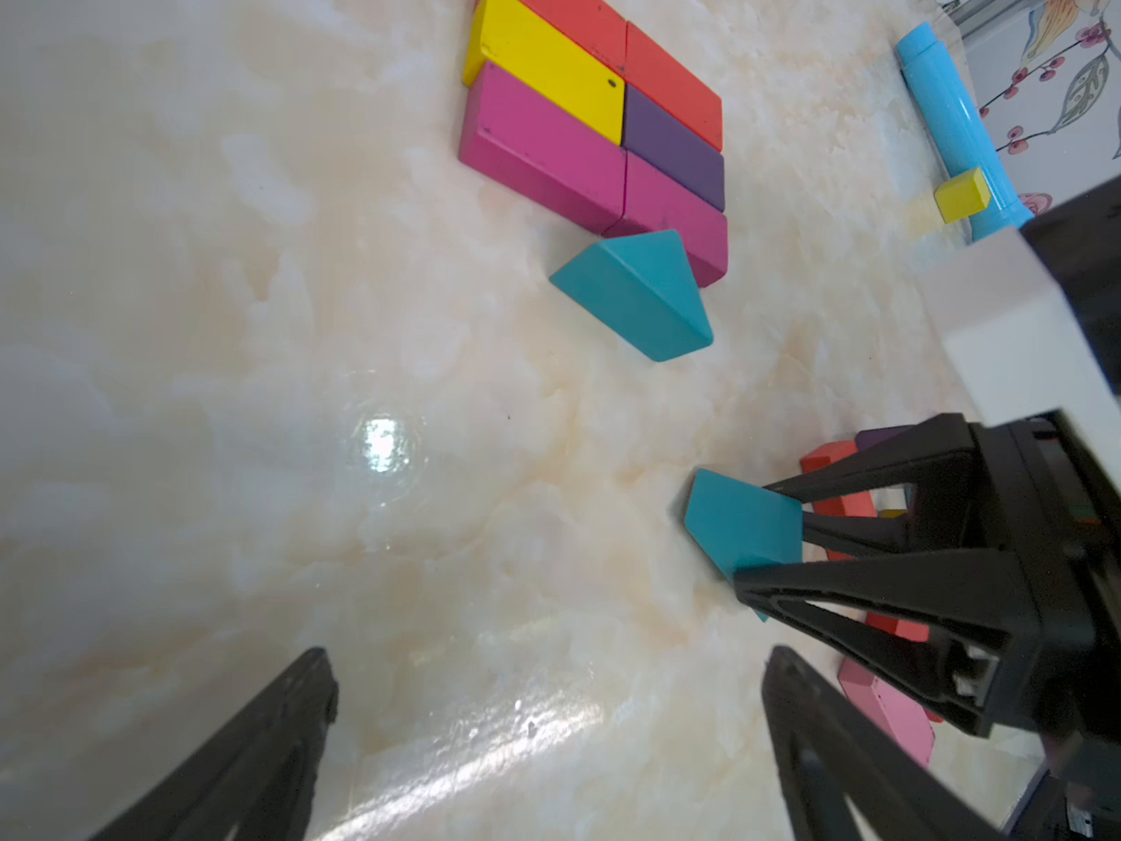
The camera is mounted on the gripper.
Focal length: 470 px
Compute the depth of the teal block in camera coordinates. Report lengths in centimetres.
About 17.3 centimeters

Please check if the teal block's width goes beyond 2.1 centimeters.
Yes

